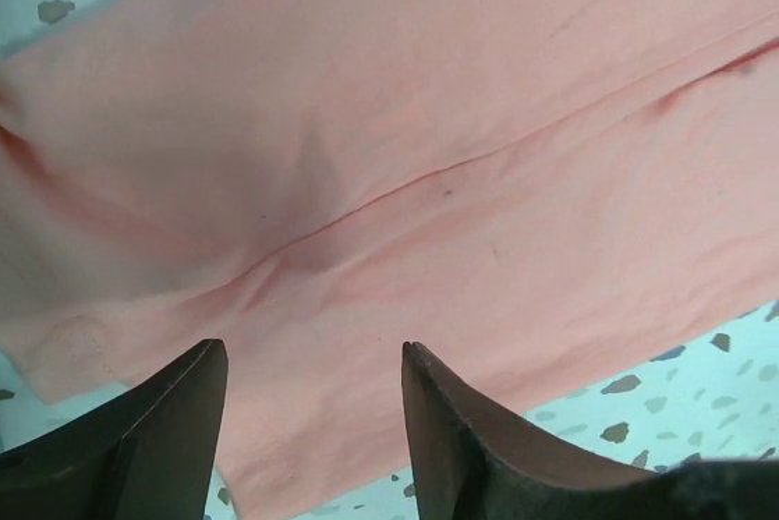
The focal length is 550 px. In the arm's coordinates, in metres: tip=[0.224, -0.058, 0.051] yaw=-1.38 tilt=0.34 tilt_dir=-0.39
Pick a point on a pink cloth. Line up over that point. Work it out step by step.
Pink cloth: at (482, 142)
Where the gripper would land: (291, 262)
Error right in the picture ≈ 0.063 m
Error up in the picture ≈ 0.039 m
Picture right, in the arm's axes = (cos(yaw), sin(yaw)) = (cos(-1.38), sin(-1.38)) = (0.190, -0.982)
Picture up, in the arm's axes = (-sin(yaw), cos(yaw)) = (0.982, 0.190)
Move = error right × picture right + error up × picture up = 0.063 × (0.190, -0.982) + 0.039 × (0.982, 0.190) = (0.050, -0.054) m
New position = tip + move = (0.224, -0.058) + (0.050, -0.054) = (0.274, -0.112) m
Distance to move = √(0.050² + (-0.054)²) = 0.074 m
Already lined up (within 0.02 m)? 0.074 ≥ 0.02, so no
